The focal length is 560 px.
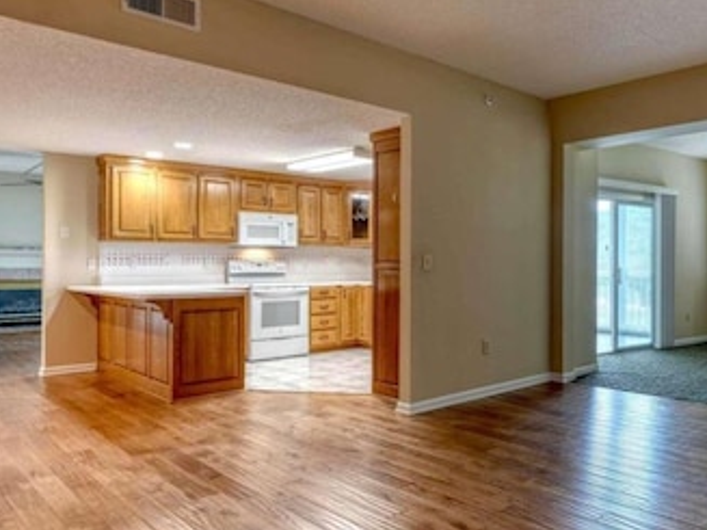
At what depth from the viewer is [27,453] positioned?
396 centimetres

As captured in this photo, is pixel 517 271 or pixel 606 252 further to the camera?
pixel 606 252

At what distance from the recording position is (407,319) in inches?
175

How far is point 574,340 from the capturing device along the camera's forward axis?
5353 millimetres

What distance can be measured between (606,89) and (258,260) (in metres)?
5.06

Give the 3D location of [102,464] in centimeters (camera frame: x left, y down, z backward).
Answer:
(140, 117, -367)

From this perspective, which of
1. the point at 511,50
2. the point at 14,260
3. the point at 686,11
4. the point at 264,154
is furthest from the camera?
the point at 14,260

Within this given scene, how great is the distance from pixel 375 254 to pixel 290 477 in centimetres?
226

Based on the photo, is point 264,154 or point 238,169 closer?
point 264,154

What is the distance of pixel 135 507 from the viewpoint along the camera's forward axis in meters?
2.98

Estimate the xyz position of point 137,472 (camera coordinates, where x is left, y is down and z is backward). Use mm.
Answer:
(1156, 1166, -3482)

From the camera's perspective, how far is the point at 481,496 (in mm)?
2773

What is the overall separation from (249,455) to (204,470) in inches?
11.7

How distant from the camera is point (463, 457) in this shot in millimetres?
3353

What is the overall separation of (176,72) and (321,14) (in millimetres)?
958

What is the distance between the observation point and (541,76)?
4669 mm

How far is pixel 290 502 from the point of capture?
2.90 m

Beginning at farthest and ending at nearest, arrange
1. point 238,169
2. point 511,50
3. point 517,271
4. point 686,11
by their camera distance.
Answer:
point 238,169 → point 517,271 → point 511,50 → point 686,11

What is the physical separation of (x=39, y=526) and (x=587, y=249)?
475 centimetres

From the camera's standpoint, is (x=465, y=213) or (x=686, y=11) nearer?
(x=686, y=11)

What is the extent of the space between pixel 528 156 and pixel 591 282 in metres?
1.48

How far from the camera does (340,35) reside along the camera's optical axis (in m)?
3.99

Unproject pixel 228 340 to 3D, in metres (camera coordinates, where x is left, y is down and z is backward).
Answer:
(1.07, 0.69, -5.49)
